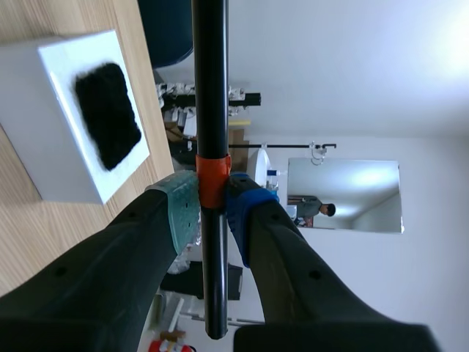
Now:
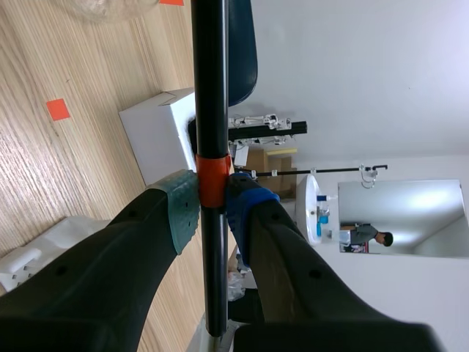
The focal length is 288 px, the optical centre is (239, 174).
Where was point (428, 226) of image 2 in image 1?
[367, 201]
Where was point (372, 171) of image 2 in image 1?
[322, 149]
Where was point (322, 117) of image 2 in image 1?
[277, 90]
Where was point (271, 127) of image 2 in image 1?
hidden
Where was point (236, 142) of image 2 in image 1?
[186, 110]
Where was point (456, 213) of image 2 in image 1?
[392, 190]
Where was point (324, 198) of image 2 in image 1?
[274, 173]
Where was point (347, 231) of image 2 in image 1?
[294, 206]
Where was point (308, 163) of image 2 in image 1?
[259, 136]
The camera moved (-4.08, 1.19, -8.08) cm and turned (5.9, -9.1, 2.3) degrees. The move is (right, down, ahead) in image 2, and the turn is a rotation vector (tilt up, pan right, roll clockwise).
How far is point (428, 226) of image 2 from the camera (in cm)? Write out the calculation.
Match in image 1: (367, 201)
Lens distortion: small
Corrected for the turn = (367, 201) rotated by (-5.9, 9.1, -2.3) degrees = (431, 229)
Disparity in x = 431 - 428 = 3 px, too small to triangulate
Depth by eye: about 225.1 cm
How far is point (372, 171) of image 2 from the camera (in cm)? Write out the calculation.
Match in image 1: (322, 149)
Lens distortion: small
Corrected for the turn = (322, 149) rotated by (-5.9, 9.1, -2.3) degrees = (373, 174)
Disparity in y = 174 - 171 = 3 px, too small to triangulate
Depth by eye: about 234.8 cm
